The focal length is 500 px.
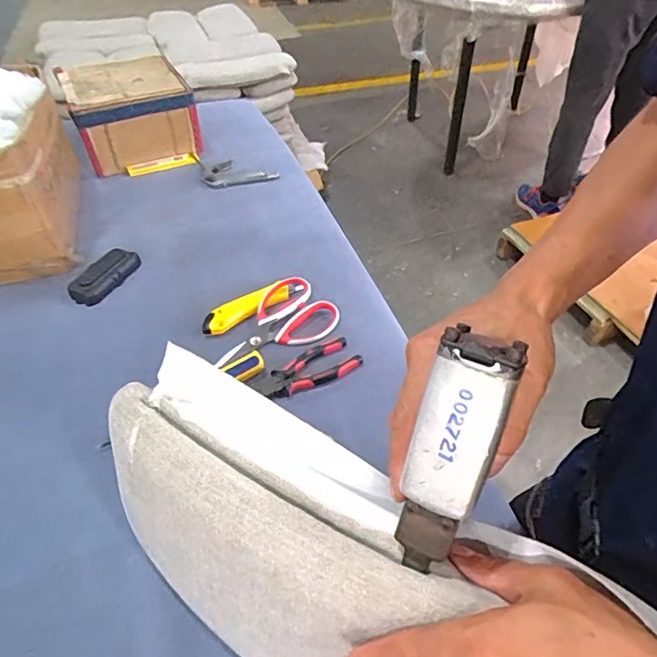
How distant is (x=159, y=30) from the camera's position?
216.0cm

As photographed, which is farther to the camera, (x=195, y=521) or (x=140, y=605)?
(x=140, y=605)

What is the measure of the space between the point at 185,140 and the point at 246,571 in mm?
889

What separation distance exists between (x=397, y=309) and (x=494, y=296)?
1.458 meters

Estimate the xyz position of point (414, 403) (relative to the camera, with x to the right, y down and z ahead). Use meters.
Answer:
(0.049, 0.043, 0.286)

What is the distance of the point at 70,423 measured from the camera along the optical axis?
0.580 m

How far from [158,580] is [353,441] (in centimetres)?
23.5

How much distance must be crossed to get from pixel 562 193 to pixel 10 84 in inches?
75.52

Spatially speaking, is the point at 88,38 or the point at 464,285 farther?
the point at 88,38

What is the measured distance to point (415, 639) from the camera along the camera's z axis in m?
0.268

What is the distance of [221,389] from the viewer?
341 mm

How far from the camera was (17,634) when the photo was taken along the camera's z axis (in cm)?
43.5

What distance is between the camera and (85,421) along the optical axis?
580mm

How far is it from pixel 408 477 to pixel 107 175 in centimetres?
95.4

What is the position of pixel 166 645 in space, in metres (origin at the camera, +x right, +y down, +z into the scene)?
(-0.135, 0.266, 0.432)

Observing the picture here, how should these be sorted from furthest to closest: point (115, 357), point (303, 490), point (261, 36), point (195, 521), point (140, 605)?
point (261, 36) → point (115, 357) → point (140, 605) → point (195, 521) → point (303, 490)

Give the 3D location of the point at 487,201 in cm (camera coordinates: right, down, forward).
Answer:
(73.0, -58.3, 228.7)

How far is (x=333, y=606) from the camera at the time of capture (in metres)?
0.299

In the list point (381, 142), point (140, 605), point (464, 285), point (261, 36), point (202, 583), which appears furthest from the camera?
point (381, 142)

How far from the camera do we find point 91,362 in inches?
24.97

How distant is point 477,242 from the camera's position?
200.9 centimetres

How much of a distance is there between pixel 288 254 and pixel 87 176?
42.7 cm

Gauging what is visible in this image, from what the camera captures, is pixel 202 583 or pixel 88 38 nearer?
pixel 202 583
